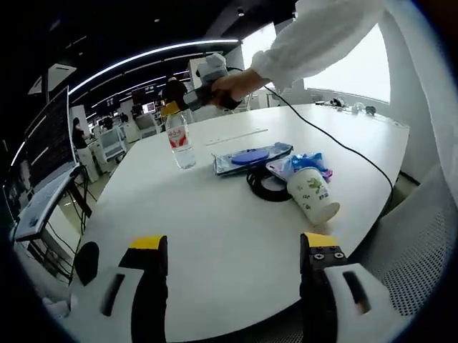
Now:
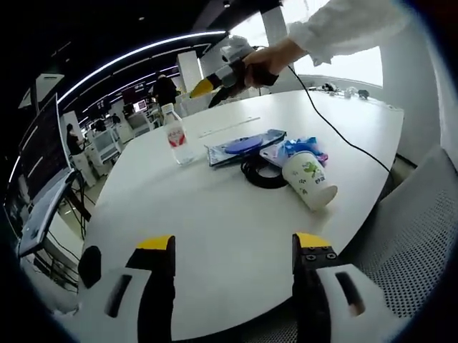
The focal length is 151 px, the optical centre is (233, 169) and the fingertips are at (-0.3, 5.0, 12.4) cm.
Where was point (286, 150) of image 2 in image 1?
[292, 164]
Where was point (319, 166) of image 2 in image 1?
[323, 182]
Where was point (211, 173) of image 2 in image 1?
[216, 181]
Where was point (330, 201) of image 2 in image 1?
[332, 217]
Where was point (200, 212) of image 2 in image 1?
[203, 219]
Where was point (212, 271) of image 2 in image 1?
[210, 277]
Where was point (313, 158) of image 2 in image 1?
[318, 175]
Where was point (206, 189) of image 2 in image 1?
[209, 196]
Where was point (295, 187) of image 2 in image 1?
[298, 202]
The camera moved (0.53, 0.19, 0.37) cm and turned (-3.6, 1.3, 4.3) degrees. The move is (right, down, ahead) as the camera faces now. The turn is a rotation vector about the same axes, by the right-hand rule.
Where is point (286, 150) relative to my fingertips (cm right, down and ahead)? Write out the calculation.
Match in image 1: (292, 164)
Lens distortion: small
With the camera's turn undone = (292, 164) rotated by (3.6, -1.3, -4.3) degrees = (287, 150)
Parallax in x = 287 - 286 = 1 px, too small to triangulate
Depth by eye ≈ 27.2 cm
Right of the camera ≈ 10.1 cm
Down from the camera ≈ -3.7 cm
From the fingertips = (right, down, depth) - fingertips = (10.1, -3.7, 27.2) - (-0.3, 5.0, 12.4) = (10.4, -8.7, 14.8) cm
If I closed now, would that point be between the fingertips? no
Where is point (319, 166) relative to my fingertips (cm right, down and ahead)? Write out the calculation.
Match in image 1: (323, 182)
Lens distortion: too large to triangulate
Depth by eye ≈ 20.9 cm
Right of the camera ≈ 13.4 cm
Down from the camera ≈ -0.6 cm
From the fingertips = (right, down, depth) - fingertips = (13.4, -0.6, 20.9) - (-0.3, 5.0, 12.4) = (13.7, -5.6, 8.5) cm
If I closed now, would that point be between the fingertips? no
